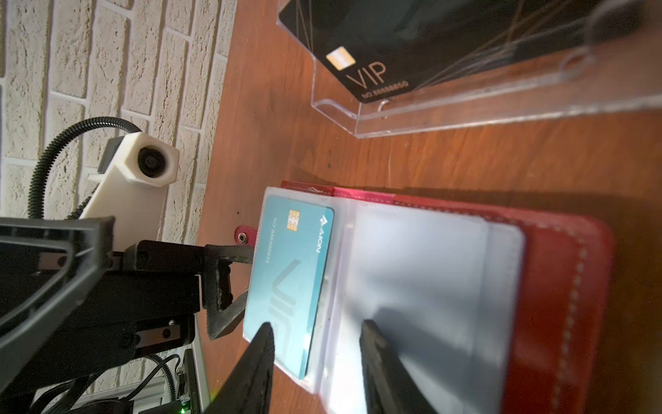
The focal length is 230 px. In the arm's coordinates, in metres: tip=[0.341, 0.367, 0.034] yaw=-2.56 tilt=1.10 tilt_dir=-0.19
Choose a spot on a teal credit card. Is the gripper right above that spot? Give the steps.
Teal credit card: pixel (295, 225)
Going straight down, the gripper lands at: (337, 329)
Offset right in the picture ≈ -0.021 m
Offset up in the picture ≈ 0.043 m
Picture right, in the arm's axes = (cos(yaw), sin(yaw)) = (cos(-2.56), sin(-2.56)) = (-0.836, -0.549)
Picture up, in the arm's axes = (-sin(yaw), cos(yaw)) = (0.549, -0.836)
Move = offset right * picture right + offset up * picture up = -0.021 * (-0.836, -0.549) + 0.043 * (0.549, -0.836) = (0.041, -0.024) m
New position = tip + move = (0.341, 0.367) + (0.041, -0.024) = (0.382, 0.343) m
Length of the move = sqrt(0.041^2 + (-0.024)^2) = 0.048 m
Lined up (within 0.02 m)? 0.048 >= 0.02, so no
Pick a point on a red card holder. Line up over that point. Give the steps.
Red card holder: pixel (564, 283)
Going straight down, the gripper lands at: (337, 329)
Offset right in the picture ≈ 0.071 m
Offset up in the picture ≈ 0.023 m
Picture right, in the arm's axes = (cos(yaw), sin(yaw)) = (cos(-2.56), sin(-2.56)) = (-0.836, -0.549)
Picture up, in the arm's axes = (-sin(yaw), cos(yaw)) = (0.549, -0.836)
Move = offset right * picture right + offset up * picture up = 0.071 * (-0.836, -0.549) + 0.023 * (0.549, -0.836) = (-0.047, -0.058) m
New position = tip + move = (0.341, 0.367) + (-0.047, -0.058) = (0.294, 0.309) m
Length of the move = sqrt((-0.047)^2 + (-0.058)^2) = 0.075 m
Lined up to begin with (within 0.02 m)? 0.075 >= 0.02, so no
